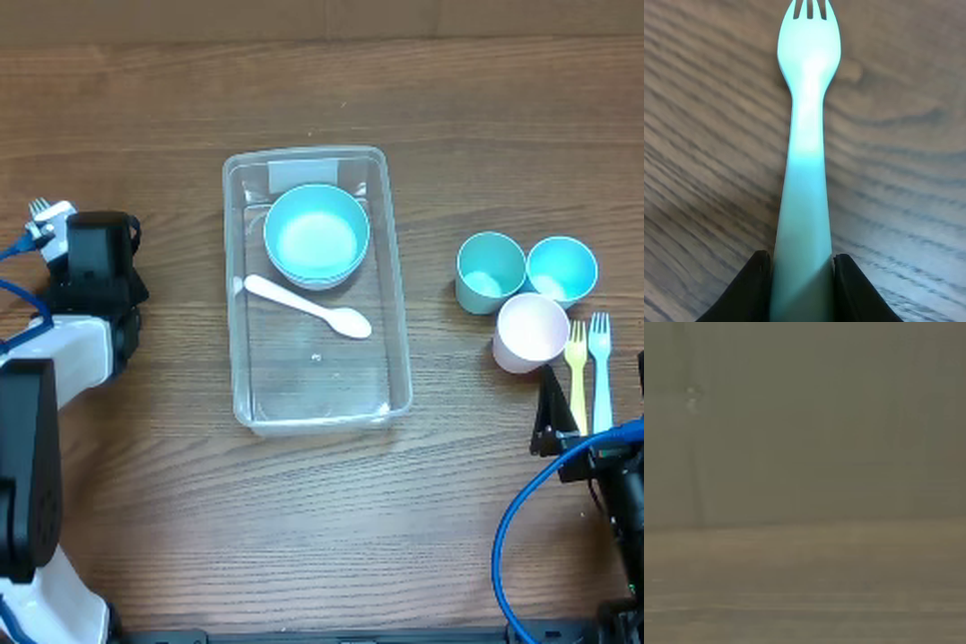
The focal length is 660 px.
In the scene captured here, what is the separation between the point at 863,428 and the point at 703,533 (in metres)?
0.175

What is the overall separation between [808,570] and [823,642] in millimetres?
107

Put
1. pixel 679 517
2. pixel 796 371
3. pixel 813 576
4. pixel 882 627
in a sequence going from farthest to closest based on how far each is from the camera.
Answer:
pixel 679 517
pixel 796 371
pixel 813 576
pixel 882 627

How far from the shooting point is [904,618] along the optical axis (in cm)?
47.3

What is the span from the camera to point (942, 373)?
1.911ft

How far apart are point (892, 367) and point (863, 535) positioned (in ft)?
0.478

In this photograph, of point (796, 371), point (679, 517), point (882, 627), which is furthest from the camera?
point (679, 517)

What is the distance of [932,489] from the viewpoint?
0.619 meters

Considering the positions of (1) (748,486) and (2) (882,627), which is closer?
(2) (882,627)

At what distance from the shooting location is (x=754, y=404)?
588 millimetres

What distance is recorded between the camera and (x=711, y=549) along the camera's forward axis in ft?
1.944

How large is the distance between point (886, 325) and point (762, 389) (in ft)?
0.366

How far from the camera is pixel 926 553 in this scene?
56.7 cm

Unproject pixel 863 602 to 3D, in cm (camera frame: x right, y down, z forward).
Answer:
(4.2, 8.9, 49.6)

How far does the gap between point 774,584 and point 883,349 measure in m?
0.213

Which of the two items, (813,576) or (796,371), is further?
(796,371)

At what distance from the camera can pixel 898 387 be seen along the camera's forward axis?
586mm

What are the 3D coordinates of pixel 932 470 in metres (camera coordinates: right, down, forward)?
(0.109, -0.009, 0.613)

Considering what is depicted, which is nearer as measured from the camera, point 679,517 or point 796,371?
point 796,371

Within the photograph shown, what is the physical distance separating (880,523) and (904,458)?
0.209 ft

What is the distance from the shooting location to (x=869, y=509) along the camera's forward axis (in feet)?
2.051

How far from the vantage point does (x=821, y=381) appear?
58.3 centimetres

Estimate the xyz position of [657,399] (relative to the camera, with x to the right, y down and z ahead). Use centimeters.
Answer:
(-13.2, -7.4, 58.5)
